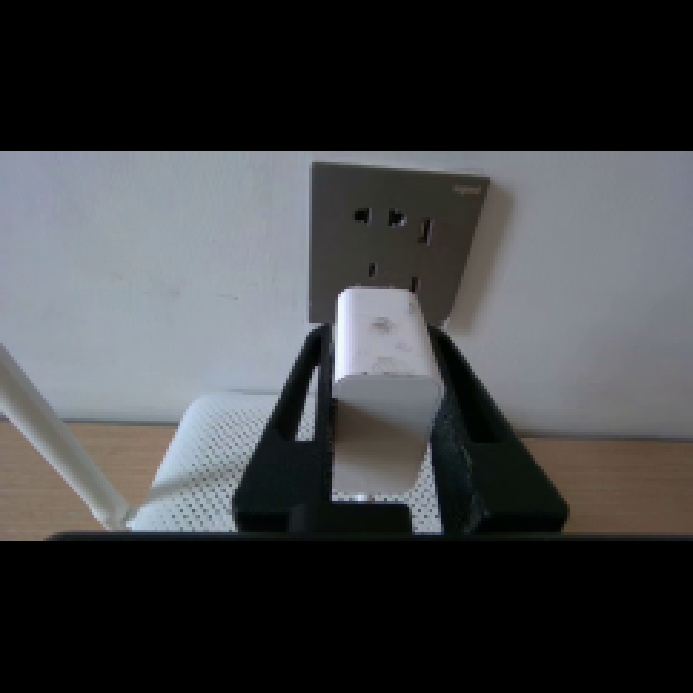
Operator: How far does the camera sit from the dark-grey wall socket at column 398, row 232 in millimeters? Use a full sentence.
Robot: Judging by eye, the dark-grey wall socket at column 398, row 232 is 176mm from the camera.
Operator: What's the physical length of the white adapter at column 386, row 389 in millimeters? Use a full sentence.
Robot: The overall length of the white adapter at column 386, row 389 works out to 67mm.
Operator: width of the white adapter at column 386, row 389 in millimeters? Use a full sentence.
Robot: The width of the white adapter at column 386, row 389 is 28mm.
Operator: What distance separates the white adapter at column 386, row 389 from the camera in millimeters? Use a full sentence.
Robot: Looking through the camera, the white adapter at column 386, row 389 is about 85mm away.
